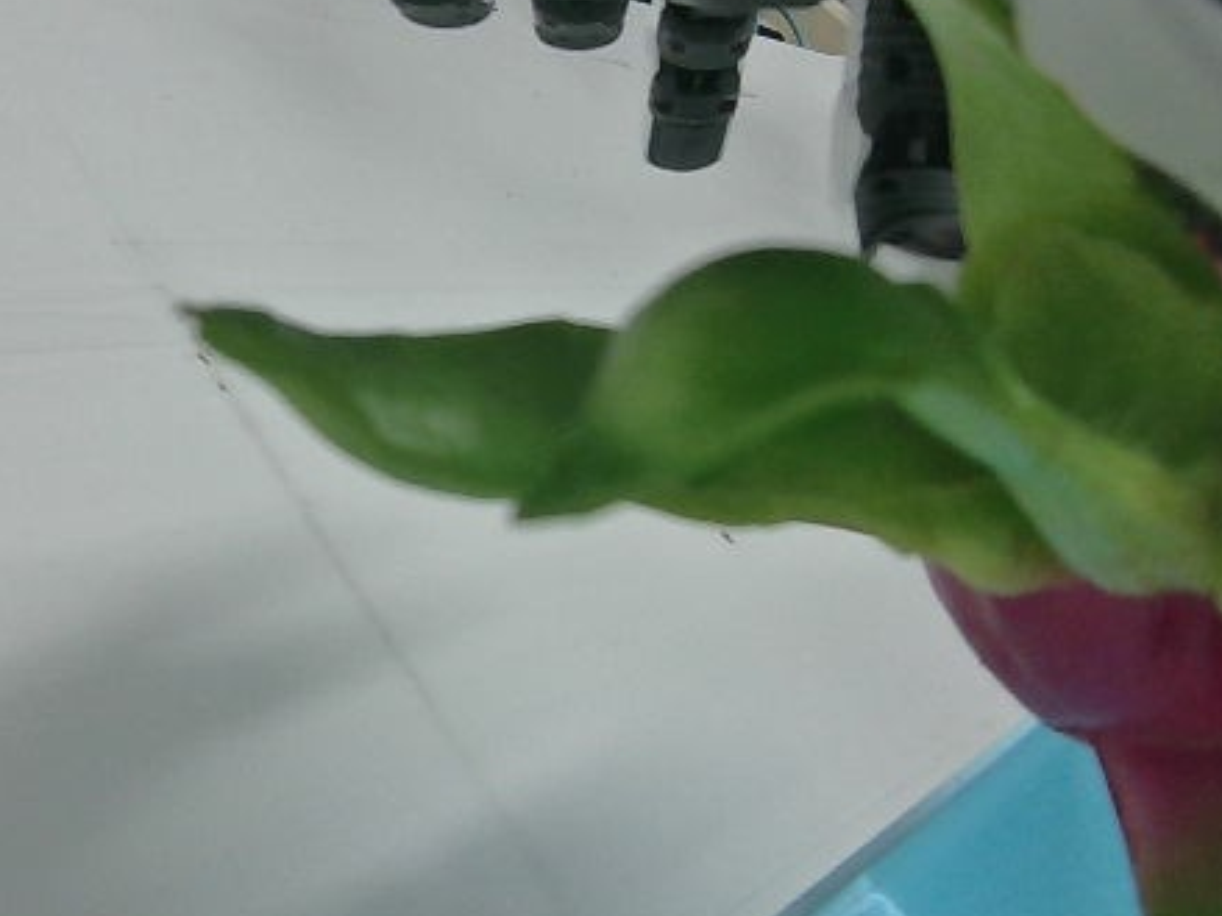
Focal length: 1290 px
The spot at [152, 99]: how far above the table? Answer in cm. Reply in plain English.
Its height is 0.0 centimetres.
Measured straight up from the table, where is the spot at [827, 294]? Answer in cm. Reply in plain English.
Its height is 25.3 centimetres.
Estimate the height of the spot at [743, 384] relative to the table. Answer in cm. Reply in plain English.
It's 24.4 centimetres up.
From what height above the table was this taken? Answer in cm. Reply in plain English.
The camera is at 29.1 centimetres.
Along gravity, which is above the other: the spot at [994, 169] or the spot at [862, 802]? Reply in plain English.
It's the spot at [994, 169].
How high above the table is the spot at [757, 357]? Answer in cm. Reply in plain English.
It's 24.6 centimetres up.
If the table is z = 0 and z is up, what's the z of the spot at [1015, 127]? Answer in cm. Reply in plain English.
Its height is 27.4 centimetres.
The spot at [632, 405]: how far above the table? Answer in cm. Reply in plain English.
Its height is 23.5 centimetres.
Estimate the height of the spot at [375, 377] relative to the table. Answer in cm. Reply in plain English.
Its height is 21.5 centimetres.
